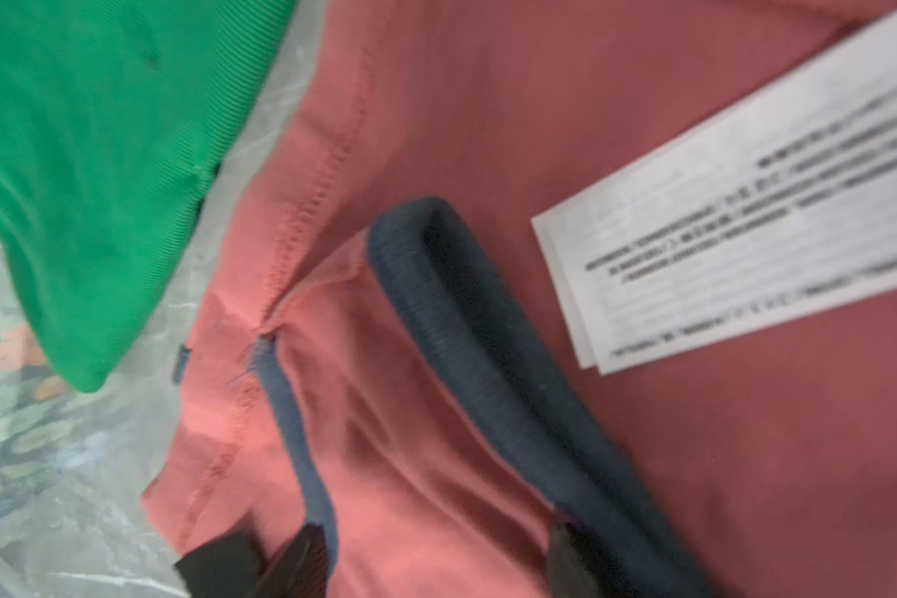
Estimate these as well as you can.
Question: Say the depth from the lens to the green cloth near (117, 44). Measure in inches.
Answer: 6.4 inches

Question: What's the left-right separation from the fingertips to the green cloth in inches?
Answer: 4.6 inches left

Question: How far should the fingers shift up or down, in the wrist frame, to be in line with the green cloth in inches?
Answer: 3.9 inches up

